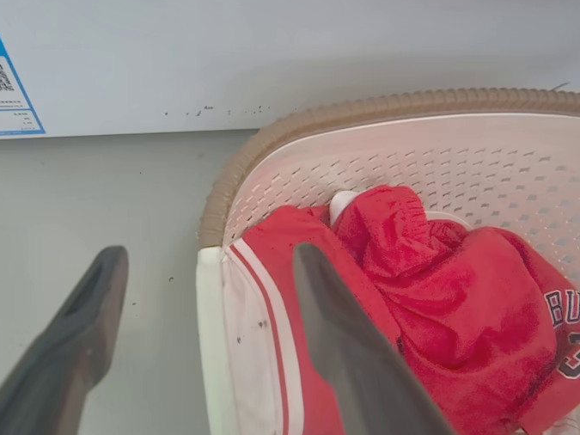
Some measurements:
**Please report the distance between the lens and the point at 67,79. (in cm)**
23.1 cm

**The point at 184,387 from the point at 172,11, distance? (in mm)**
238 mm

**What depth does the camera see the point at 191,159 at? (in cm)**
33.0 cm

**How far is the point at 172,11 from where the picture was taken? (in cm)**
19.7 cm

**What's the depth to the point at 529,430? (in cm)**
29.5 cm

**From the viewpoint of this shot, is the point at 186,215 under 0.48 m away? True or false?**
true

